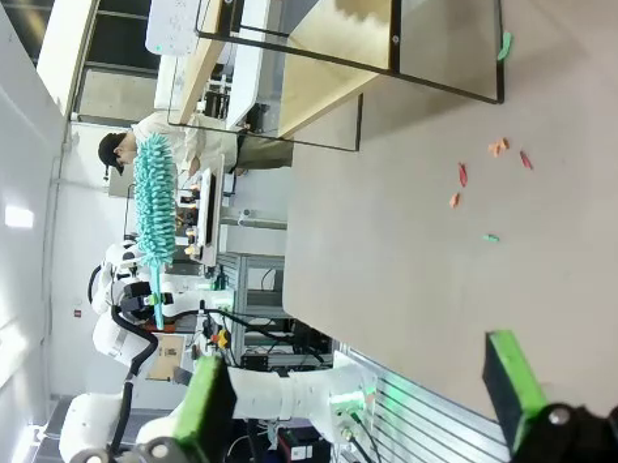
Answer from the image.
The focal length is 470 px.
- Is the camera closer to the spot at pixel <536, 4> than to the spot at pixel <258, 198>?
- yes
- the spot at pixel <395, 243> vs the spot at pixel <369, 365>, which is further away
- the spot at pixel <369, 365>
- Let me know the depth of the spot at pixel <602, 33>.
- 0.369m
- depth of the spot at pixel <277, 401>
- 1.007m
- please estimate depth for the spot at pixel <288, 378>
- 1.041m
